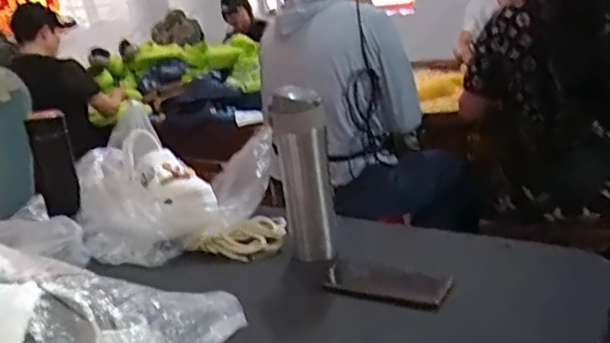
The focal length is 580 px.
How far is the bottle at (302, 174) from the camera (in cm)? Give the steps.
Edges: (293, 86), (312, 260)
True size ≈ 23.1 cm
Size in pixels = √((312 - 293)² + (260 - 86)²) = 175 px
Distance = focal length · true size / size in pixels = 580 · 23.1 / 175 = 76.6 cm
